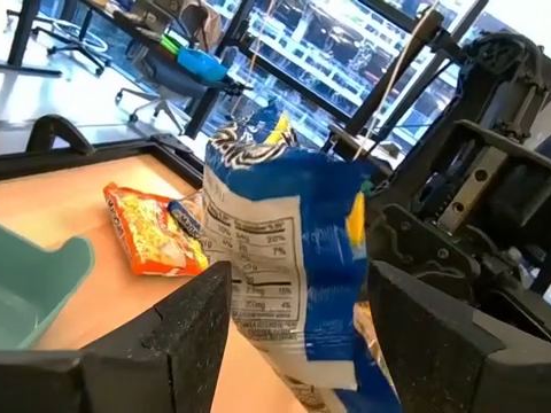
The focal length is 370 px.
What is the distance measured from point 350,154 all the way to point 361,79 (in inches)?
90.94

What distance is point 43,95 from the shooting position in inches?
95.35

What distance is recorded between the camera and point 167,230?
43.8 centimetres

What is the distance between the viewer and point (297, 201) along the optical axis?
10.5cm

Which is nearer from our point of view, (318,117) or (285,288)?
(285,288)

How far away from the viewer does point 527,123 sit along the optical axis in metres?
0.370

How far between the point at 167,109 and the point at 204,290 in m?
3.257

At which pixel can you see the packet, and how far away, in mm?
[288, 275], 111 mm

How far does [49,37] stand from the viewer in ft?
10.340

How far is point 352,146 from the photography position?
1.065m

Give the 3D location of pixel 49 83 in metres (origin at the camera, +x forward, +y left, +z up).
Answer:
(2.646, 1.646, 0.900)

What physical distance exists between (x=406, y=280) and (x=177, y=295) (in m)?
0.055

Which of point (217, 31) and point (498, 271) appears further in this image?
point (217, 31)

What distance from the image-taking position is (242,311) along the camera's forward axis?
0.117 m

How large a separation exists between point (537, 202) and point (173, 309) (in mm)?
191

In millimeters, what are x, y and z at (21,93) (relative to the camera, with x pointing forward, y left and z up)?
(2294, 1614, 718)

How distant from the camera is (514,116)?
368mm

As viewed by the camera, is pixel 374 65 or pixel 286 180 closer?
pixel 286 180
